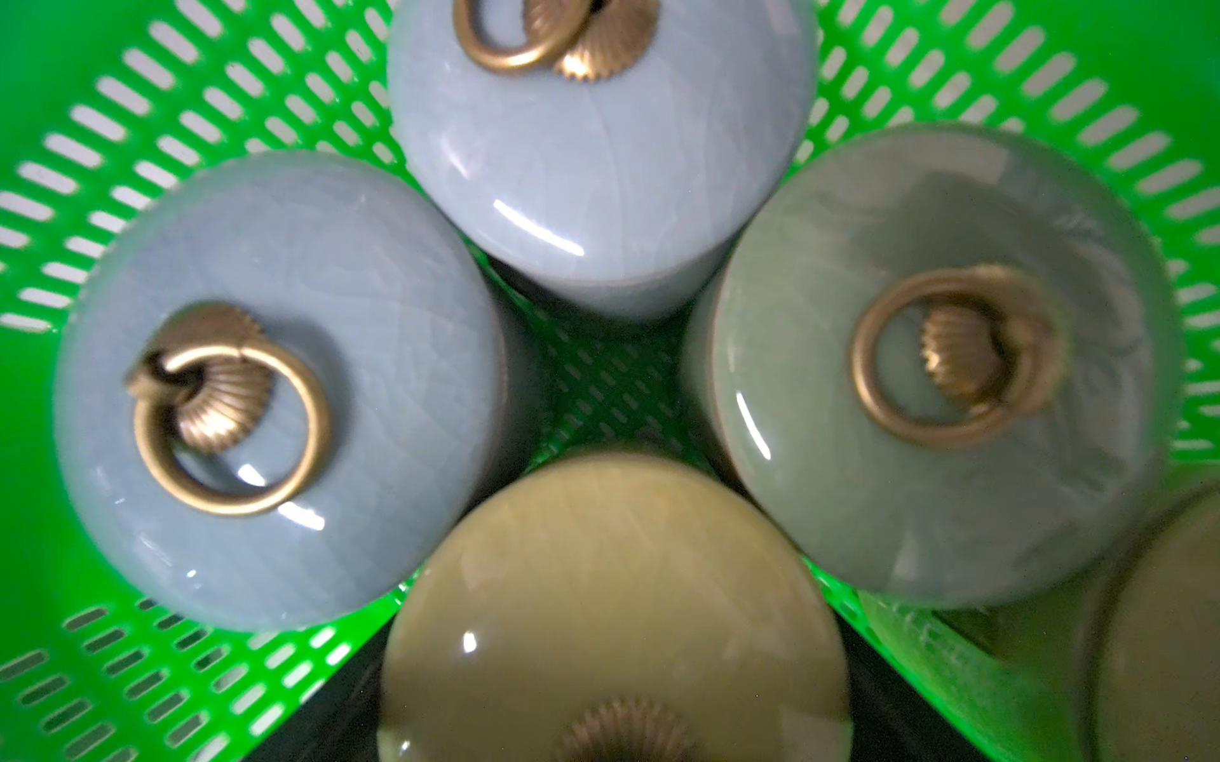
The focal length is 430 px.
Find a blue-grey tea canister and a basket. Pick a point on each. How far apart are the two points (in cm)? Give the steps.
Blue-grey tea canister: pixel (599, 131), depth ≈ 7.0 cm
Basket: pixel (142, 93), depth ≈ 8.6 cm
Offset across the image ≈ 9.4 cm
Depth offset = 8.6 - 7.0 = 1.6 cm
Straight-line distance = √(offset across the image² + depth offset²) = √(9.4² + 1.6²) = 9.5 cm
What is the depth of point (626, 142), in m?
0.070
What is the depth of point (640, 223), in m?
0.072
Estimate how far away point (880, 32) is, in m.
0.101
